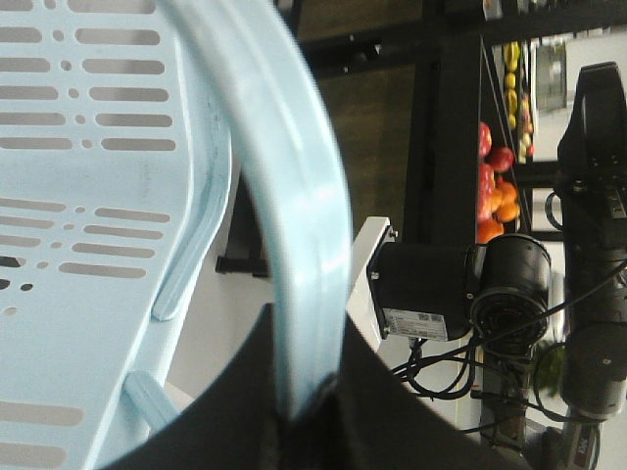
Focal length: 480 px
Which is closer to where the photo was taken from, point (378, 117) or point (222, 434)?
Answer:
point (222, 434)
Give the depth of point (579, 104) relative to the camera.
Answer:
about 343 millimeters
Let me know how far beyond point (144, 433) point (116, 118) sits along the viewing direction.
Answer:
about 84 millimeters
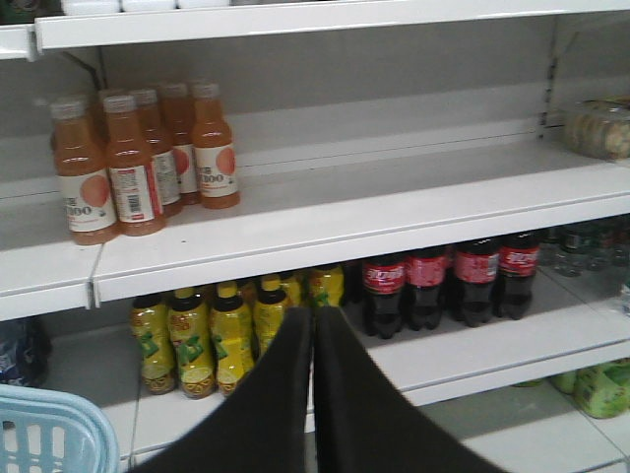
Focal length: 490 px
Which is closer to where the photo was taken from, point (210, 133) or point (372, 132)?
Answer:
point (210, 133)
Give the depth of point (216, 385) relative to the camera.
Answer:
about 835 millimeters
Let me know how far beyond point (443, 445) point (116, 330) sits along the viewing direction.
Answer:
about 945 millimeters
